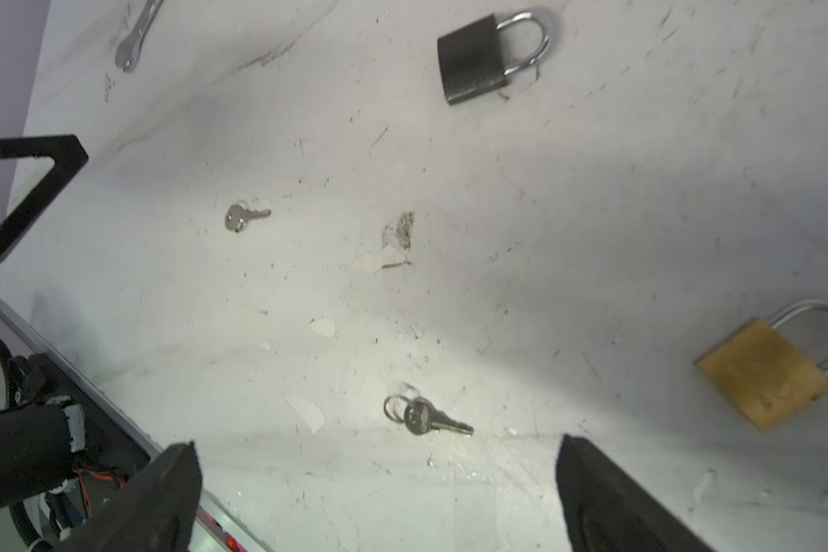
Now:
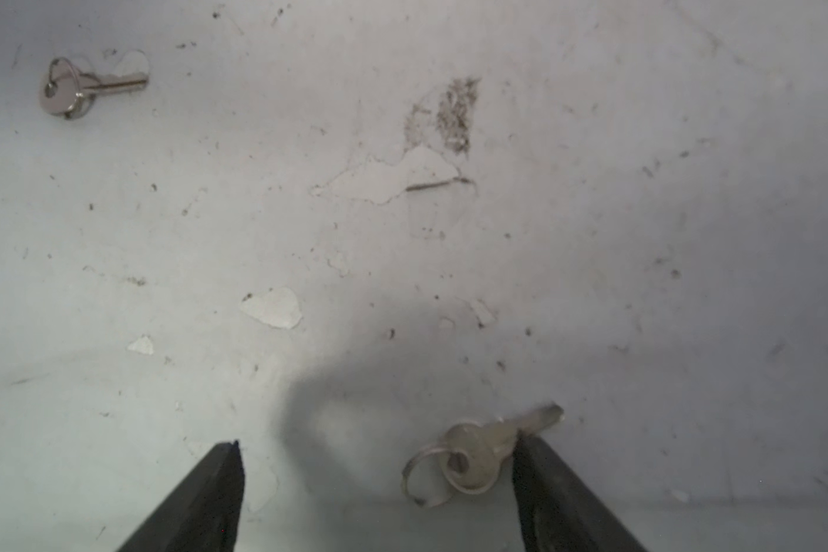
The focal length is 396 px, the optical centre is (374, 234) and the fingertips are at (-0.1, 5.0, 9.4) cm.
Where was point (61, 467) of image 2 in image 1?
[228, 407]
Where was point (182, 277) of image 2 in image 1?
[284, 310]
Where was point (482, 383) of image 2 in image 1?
[417, 367]
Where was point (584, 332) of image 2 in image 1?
[464, 342]
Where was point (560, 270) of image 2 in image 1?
[452, 309]
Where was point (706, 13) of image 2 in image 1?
[517, 178]
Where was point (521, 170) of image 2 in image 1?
[434, 257]
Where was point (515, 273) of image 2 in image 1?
[432, 311]
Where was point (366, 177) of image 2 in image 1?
[364, 260]
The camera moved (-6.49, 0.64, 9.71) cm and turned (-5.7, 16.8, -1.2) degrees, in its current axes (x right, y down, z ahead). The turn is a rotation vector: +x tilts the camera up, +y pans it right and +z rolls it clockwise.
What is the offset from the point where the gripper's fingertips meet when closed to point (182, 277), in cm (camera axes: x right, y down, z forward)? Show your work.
Same point in image 1: (284, 310)
Lens distortion: small
Corrected for the turn = (284, 310) rotated by (5.7, -16.8, 1.2) degrees = (150, 273)
Parallax in x = 150 - 182 = -32 px
Pixels from centre = 150 - 374 = -224 px
Depth = (focal length * move right - pixels from centre * move ahead) / parallax = (396 * (-6.49) - (-224) * 9.71) / (-32) = (-2570.04 - (-2175.04)) / (-32) = -395 / (-32) = 12.3 cm
Right of the camera = (x - centre x) * depth / focal length = (182 - 374) * 12.3 / 396 = -6.0 cm
Down from the camera = (y - centre y) * depth / focal length = (277 - 234) * 12.3 / 396 = 1.3 cm
Offset = (right, down, depth) - fingertips = (-6.0, 1.3, 12.3) - (-0.1, 5.0, 9.4) = (-5.9, -3.7, 2.9) cm
Between the fingers? no
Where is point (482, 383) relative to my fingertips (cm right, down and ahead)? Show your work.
Same point in image 1: (417, 367)
Lens distortion: small
Corrected for the turn = (417, 367) rotated by (5.7, -16.8, 1.2) degrees = (298, 325)
Parallax in x = 298 - 482 = -184 px
Pixels from centre = 298 - 374 = -76 px
Depth = (focal length * move right - pixels from centre * move ahead) / parallax = (396 * (-6.49) - (-76) * 9.71) / (-184) = (-2570.04 - (-737.96)) / (-184) = -1832.08 / (-184) = 10.0 cm
Right of the camera ≈ 2.7 cm
Down from the camera ≈ 3.5 cm
Offset = (right, down, depth) - fingertips = (2.7, 3.5, 10.0) - (-0.1, 5.0, 9.4) = (2.8, -1.5, 0.6) cm
Between the fingers? maybe
